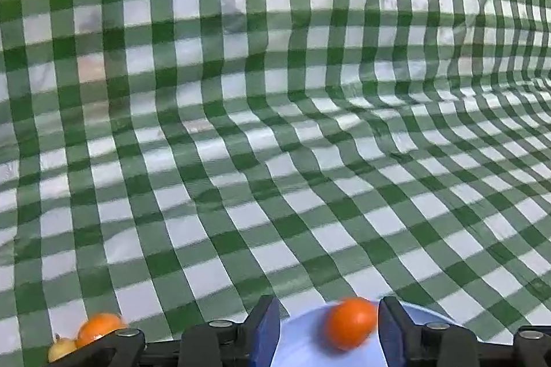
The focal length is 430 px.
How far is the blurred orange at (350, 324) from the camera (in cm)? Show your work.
True size ≈ 3.7 cm
Edge pixels: (350, 298), (350, 350)
Size in pixels = 350 - 298 = 52 px
Distance = focal length × true size / size in pixels = 430 × 3.7 / 52 = 30.6 cm
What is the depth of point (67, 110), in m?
0.427
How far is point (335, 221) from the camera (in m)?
0.417
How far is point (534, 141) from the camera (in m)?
0.647
